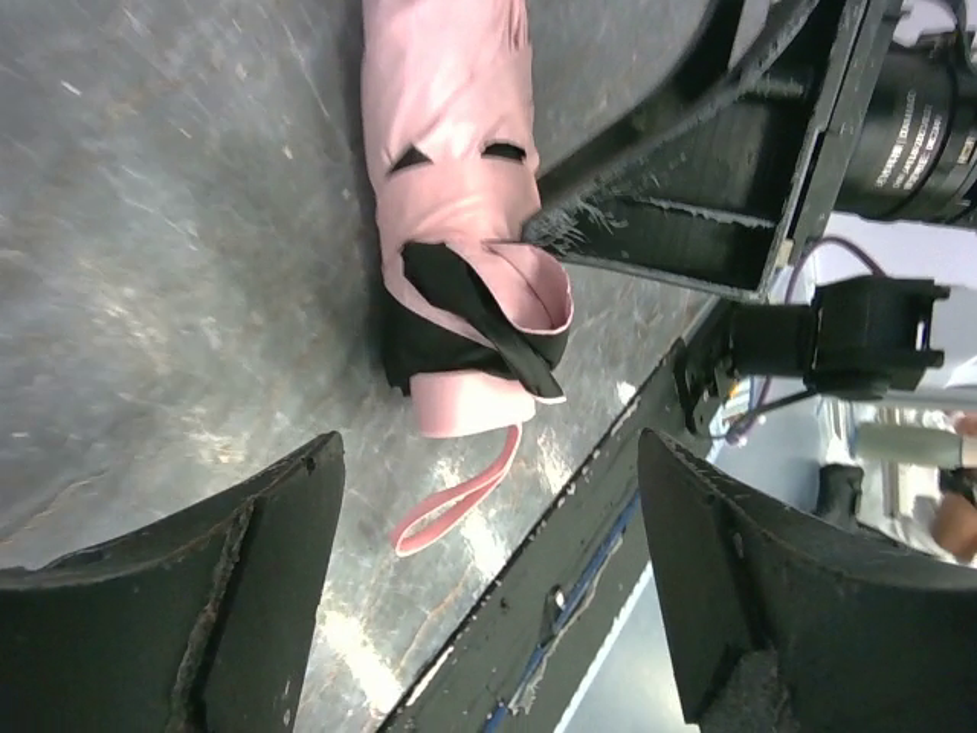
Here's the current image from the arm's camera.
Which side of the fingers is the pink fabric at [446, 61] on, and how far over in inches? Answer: Lining my fingers up with the pink fabric at [446, 61] takes a sideways move of 0.6 inches left.
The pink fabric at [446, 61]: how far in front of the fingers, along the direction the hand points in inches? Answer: Counting only the direction the gripper points, the pink fabric at [446, 61] is ahead of the jaw tips by 5.0 inches.
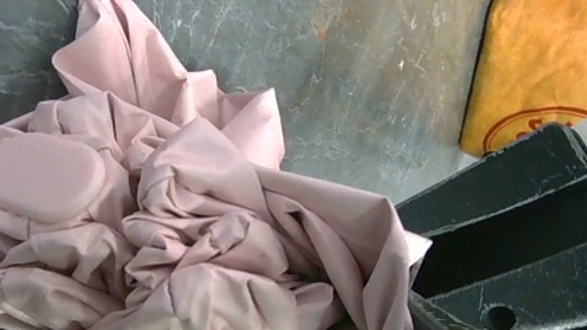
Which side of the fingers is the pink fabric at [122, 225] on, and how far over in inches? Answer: Lining my fingers up with the pink fabric at [122, 225] takes a sideways move of 0.6 inches left.
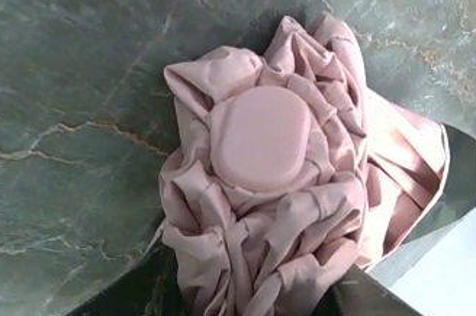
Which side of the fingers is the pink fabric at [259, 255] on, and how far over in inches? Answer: Lining my fingers up with the pink fabric at [259, 255] takes a sideways move of 0.1 inches right.
